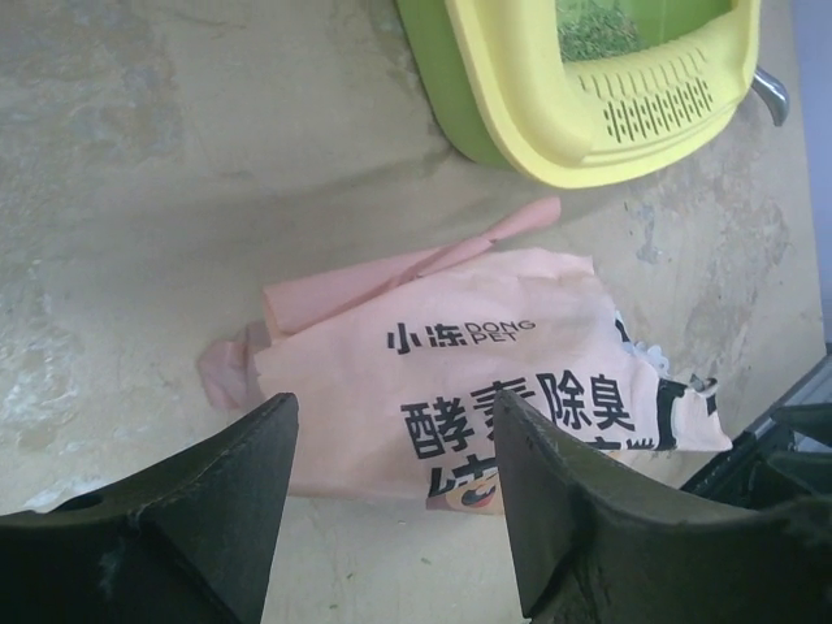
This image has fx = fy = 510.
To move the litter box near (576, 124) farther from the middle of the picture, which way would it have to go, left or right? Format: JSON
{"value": "right"}
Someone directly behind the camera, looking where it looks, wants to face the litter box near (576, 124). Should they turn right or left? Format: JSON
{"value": "right"}
